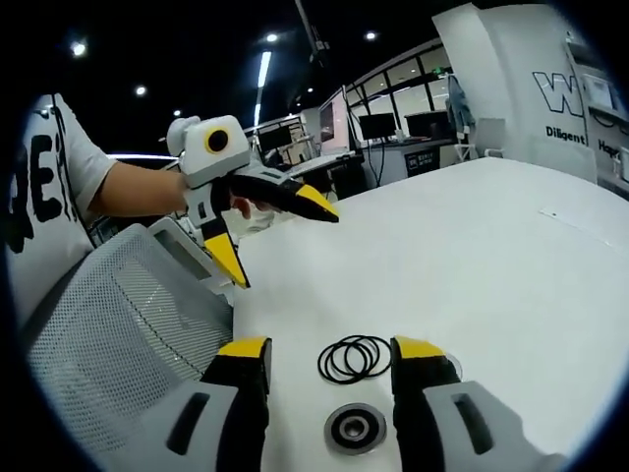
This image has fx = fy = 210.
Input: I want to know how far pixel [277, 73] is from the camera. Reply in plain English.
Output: The range from the camera to pixel [277, 73] is 264.8 cm.
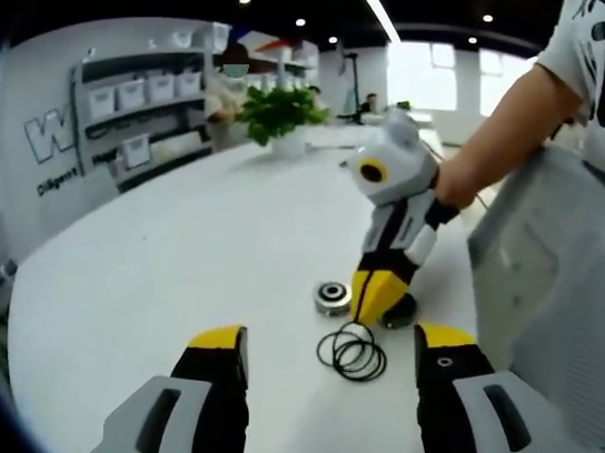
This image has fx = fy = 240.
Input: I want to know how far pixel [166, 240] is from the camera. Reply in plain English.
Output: The range from the camera to pixel [166, 240] is 42.8 cm.
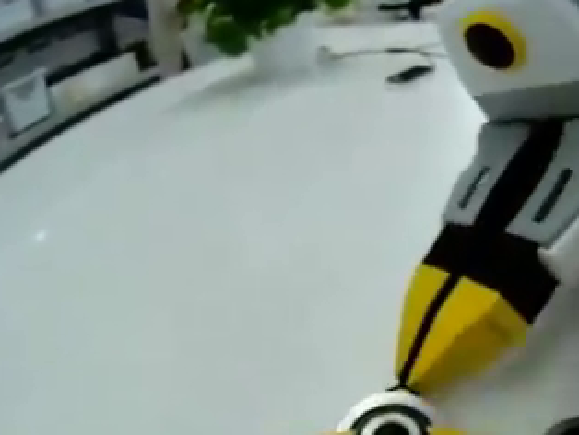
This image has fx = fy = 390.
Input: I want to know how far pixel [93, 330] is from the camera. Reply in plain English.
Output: The range from the camera to pixel [93, 330] is 22.9 cm.
